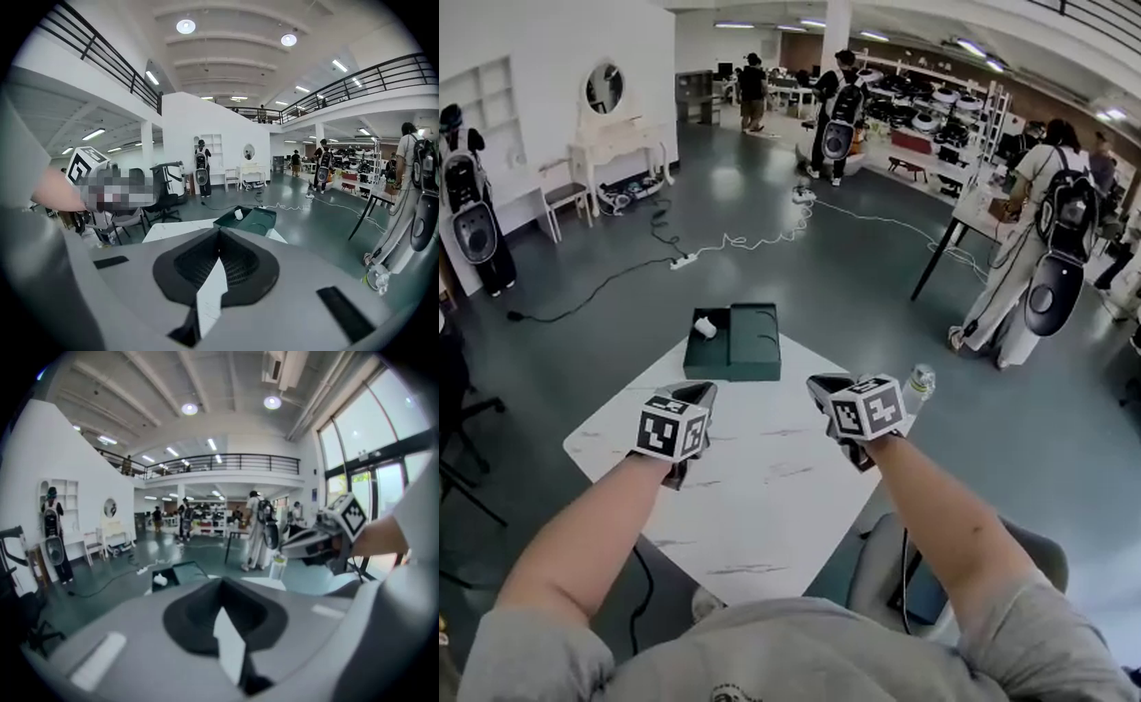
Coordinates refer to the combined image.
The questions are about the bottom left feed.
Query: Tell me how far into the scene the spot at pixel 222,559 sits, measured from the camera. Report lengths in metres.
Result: About 2.404 metres
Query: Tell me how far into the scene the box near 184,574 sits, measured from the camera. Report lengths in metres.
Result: About 0.475 metres
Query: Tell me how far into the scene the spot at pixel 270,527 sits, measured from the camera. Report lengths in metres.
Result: About 1.604 metres
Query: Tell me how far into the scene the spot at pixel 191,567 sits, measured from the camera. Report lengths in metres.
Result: About 0.548 metres
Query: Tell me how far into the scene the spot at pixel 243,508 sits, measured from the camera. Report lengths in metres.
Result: About 7.609 metres
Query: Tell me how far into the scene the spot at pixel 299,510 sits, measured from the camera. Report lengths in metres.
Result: About 3.676 metres
